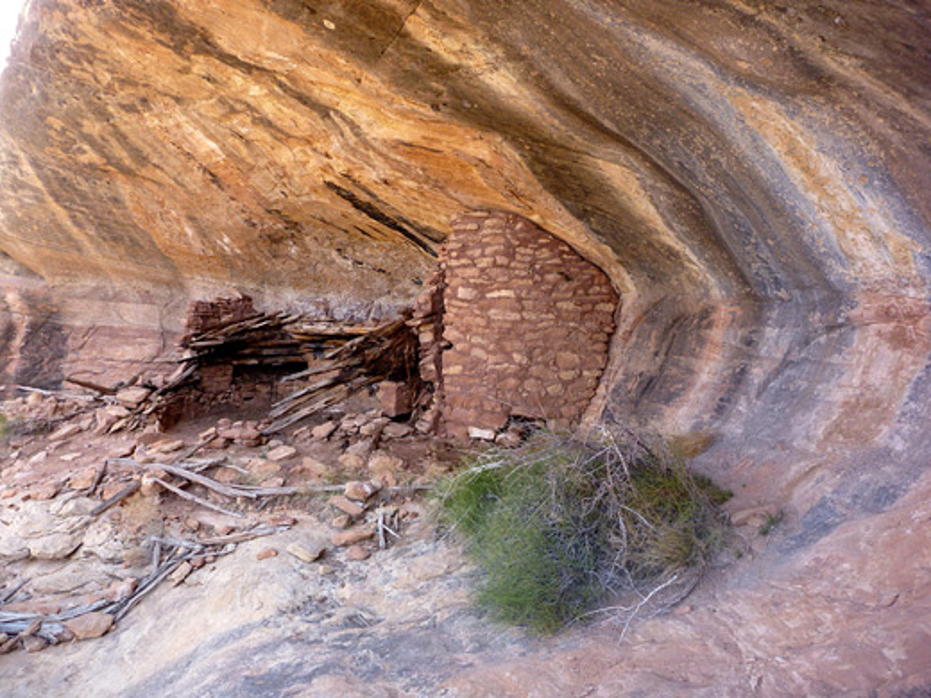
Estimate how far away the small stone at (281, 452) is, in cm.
481.6
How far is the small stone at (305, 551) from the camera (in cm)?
333.8
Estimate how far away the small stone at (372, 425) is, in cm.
517.6
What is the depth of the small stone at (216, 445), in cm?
510.5
